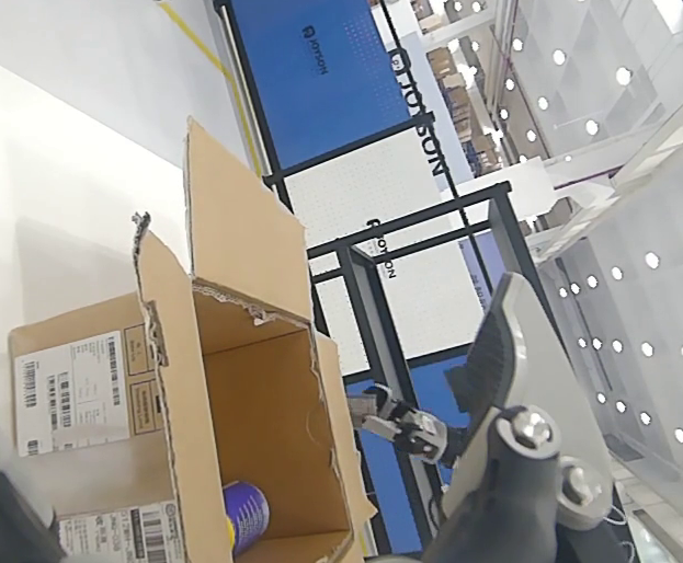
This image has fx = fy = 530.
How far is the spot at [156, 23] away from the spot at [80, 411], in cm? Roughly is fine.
272 cm
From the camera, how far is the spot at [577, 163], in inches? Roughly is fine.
236 in
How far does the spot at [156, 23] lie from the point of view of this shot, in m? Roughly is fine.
2.52 m
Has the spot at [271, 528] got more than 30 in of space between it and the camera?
no
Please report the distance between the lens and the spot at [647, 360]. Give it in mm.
7237 mm
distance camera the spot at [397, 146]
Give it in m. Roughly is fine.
3.37 m
